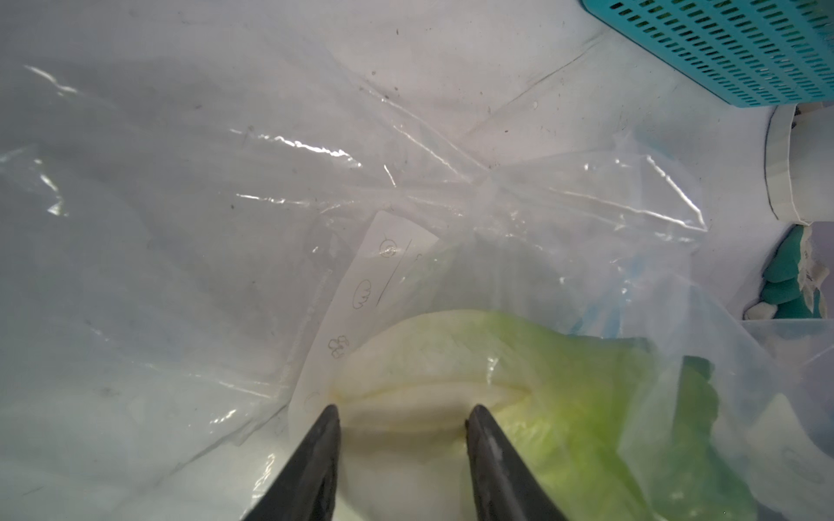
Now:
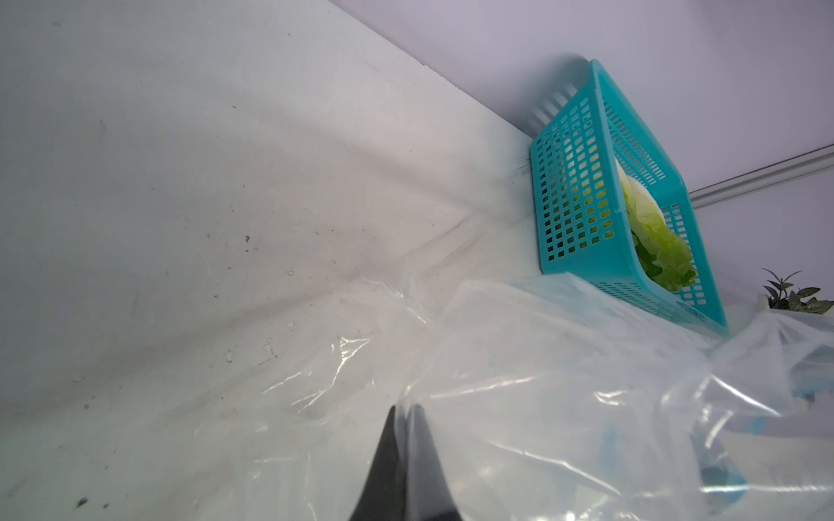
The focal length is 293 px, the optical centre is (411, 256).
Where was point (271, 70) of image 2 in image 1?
out of view
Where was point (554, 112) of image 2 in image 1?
out of view
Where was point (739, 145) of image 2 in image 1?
out of view
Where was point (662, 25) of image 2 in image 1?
out of view
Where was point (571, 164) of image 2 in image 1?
out of view
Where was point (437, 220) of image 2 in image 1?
out of view
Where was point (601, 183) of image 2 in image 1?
out of view
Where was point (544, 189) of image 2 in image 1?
out of view
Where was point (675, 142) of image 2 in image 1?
out of view
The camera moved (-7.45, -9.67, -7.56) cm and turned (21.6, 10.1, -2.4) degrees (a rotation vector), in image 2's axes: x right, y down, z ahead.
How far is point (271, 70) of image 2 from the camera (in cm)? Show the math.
Same point in image 1: out of view, so can't triangulate
Depth by eye ≈ 20.8 cm
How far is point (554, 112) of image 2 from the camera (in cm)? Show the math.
Same point in image 1: out of view, so can't triangulate
Depth by eye ≈ 41.5 cm
